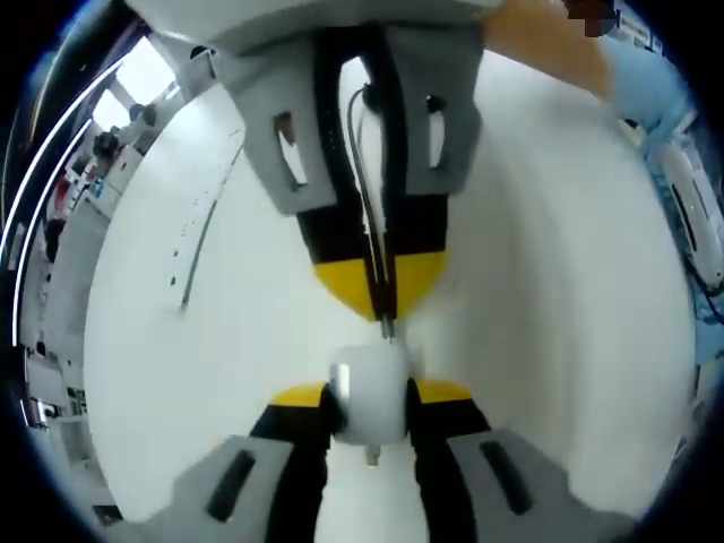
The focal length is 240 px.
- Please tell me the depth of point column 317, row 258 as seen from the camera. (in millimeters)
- 106 mm
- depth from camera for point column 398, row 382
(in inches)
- 3.6 in
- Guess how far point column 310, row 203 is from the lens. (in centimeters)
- 8.9 cm
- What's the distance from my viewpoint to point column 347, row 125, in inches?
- 8.3 in
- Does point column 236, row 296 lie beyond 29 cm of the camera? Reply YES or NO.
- NO
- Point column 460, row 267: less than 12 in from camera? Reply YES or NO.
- YES
